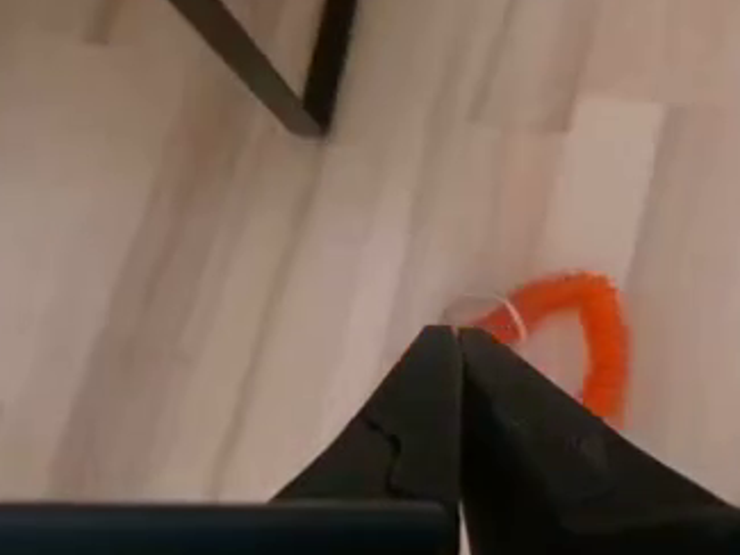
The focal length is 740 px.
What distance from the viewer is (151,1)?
0.776 ft

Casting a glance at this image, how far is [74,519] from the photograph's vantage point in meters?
0.036

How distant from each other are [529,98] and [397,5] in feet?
0.163

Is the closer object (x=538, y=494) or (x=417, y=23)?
(x=538, y=494)

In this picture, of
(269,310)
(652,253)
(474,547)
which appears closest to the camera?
(474,547)

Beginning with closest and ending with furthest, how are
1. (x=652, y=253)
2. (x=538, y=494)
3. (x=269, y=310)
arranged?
(x=538, y=494) < (x=652, y=253) < (x=269, y=310)

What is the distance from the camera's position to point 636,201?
0.603 ft

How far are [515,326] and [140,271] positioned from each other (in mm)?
111

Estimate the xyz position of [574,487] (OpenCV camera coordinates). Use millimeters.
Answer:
(17, 18, 63)

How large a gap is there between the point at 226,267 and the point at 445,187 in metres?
0.066

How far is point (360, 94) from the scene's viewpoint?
0.688ft

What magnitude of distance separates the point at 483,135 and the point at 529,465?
5.61 inches

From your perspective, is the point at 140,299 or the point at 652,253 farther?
the point at 140,299

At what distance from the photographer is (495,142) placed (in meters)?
0.197

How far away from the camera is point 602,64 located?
0.192 m

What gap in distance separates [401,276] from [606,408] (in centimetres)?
6.1

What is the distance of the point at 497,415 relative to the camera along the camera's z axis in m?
0.078

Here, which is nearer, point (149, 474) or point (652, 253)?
point (652, 253)

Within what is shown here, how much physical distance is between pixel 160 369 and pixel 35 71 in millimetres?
112

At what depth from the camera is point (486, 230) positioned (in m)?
0.193

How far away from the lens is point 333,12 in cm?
21.6

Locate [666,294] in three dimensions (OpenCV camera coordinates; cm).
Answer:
(7.3, 0.4, 17.8)

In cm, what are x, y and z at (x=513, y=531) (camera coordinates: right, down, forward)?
(1.4, 2.5, 7.4)
